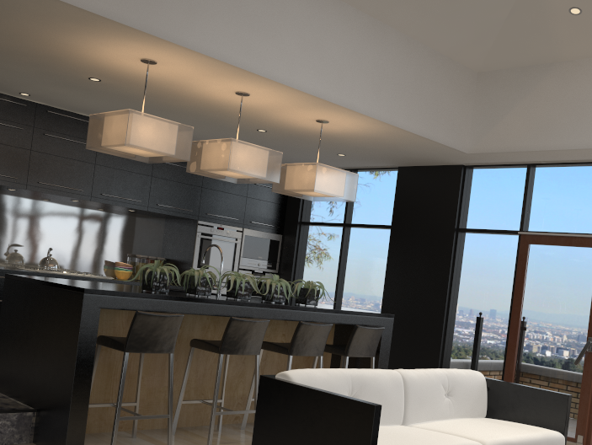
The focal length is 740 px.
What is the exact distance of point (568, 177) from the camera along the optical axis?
7.35m

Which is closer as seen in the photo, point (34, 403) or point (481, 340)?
point (34, 403)

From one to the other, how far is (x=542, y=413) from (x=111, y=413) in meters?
3.05

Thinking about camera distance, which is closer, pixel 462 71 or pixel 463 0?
pixel 463 0

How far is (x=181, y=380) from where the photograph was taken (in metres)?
5.83

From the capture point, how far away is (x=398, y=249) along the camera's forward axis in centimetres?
859

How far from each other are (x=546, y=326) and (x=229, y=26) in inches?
165

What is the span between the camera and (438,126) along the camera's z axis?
281 inches

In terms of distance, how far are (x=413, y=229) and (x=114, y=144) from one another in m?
4.21

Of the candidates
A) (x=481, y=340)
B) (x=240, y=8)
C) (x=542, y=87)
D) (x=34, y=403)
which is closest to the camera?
(x=34, y=403)

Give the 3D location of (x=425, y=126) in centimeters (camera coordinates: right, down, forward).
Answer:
(121, -88, 699)

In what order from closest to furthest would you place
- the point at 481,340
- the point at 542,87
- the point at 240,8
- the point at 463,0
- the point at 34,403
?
the point at 34,403 → the point at 240,8 → the point at 463,0 → the point at 542,87 → the point at 481,340

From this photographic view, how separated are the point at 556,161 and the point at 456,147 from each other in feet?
3.32

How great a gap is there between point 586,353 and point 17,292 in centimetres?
500

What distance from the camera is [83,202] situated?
8.42 m

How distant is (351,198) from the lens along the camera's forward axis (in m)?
6.74

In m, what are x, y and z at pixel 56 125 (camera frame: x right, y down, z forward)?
(-2.46, -0.98, 7.75)

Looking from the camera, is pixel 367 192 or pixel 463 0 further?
pixel 367 192

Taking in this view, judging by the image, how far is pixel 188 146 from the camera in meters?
5.48

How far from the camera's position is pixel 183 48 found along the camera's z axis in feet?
16.8

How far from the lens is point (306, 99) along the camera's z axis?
20.0ft

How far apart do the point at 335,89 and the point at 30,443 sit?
11.5 ft

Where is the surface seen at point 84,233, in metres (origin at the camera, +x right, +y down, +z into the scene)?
(-2.47, 0.14, 8.74)
